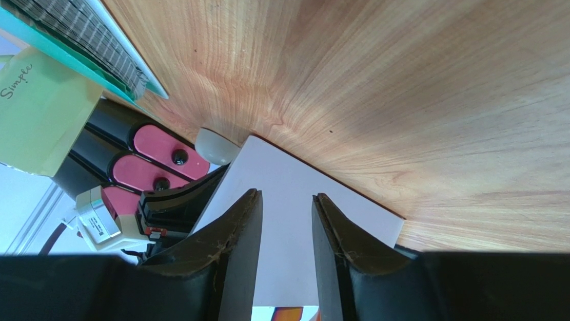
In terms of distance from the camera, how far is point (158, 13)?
0.122 metres

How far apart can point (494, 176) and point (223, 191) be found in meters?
0.172

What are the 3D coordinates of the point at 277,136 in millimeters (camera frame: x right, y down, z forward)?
(-5, -16, 218)

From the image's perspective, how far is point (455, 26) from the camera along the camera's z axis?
5.9cm

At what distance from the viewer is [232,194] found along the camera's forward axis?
23.9cm

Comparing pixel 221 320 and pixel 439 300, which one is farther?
pixel 221 320

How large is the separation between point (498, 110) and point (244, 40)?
0.248ft

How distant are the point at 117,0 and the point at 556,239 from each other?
0.207 m

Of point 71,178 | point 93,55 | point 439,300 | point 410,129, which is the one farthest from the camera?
point 71,178

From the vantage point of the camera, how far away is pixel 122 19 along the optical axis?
0.486 feet

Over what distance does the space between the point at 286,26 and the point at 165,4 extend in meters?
0.051

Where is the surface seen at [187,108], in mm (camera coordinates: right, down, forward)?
(-85, -46, 287)

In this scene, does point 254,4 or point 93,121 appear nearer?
point 254,4

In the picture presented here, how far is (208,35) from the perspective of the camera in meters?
0.119

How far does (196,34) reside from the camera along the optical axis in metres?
0.123

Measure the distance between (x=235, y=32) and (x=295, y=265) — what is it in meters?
0.182

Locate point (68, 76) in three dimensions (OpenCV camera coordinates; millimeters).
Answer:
(-193, -75, 292)

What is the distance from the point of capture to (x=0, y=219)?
2.688ft

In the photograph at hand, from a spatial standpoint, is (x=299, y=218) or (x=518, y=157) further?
(x=299, y=218)

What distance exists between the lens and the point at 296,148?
0.220m

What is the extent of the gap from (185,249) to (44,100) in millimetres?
286

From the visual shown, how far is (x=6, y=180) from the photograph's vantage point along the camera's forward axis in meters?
0.793

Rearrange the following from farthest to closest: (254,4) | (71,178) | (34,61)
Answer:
(71,178)
(34,61)
(254,4)
